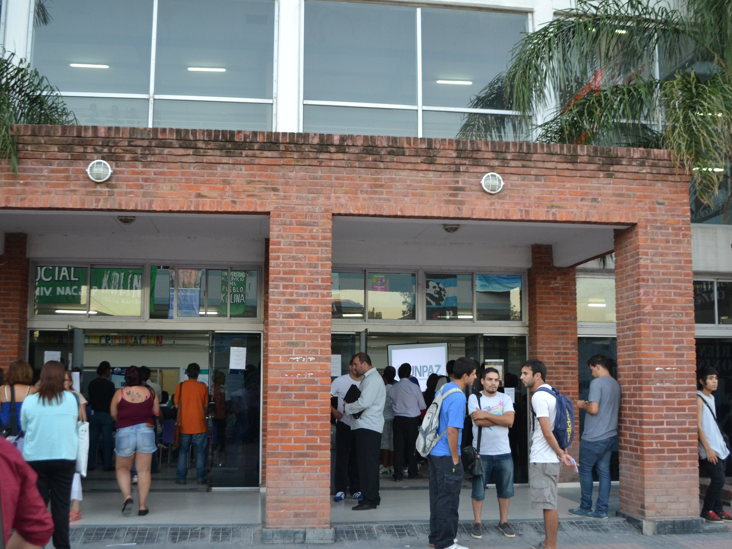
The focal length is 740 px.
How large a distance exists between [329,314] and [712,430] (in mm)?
4699

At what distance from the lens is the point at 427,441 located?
7.15 metres

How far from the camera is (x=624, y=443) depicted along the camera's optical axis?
28.3 feet

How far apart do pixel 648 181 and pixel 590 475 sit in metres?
3.53

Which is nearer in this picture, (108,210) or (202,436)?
(108,210)

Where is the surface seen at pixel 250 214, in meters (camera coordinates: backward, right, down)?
(-8.03, -1.25, -0.65)

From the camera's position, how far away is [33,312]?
34.4 ft

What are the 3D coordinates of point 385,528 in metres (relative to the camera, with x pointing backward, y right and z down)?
(-8.00, 0.21, 2.75)

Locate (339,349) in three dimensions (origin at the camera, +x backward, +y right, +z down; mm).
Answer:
(-11178, -405, 1131)

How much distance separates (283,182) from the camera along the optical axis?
315 inches

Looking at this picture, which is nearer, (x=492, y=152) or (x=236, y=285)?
(x=492, y=152)

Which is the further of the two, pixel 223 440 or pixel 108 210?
pixel 223 440

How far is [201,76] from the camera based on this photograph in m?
11.2

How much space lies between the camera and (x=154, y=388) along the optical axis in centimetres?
1129

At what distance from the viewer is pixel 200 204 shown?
789 cm

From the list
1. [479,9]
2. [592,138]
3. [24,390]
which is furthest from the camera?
[479,9]

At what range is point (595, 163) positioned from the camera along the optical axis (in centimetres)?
850

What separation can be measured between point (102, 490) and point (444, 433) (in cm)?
565

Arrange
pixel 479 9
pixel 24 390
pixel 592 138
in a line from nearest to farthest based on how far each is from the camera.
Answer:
pixel 24 390, pixel 592 138, pixel 479 9

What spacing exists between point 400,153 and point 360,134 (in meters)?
1.73

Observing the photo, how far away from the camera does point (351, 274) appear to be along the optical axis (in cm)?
1125

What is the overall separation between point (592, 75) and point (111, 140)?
662 centimetres

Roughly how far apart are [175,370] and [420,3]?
6.95m
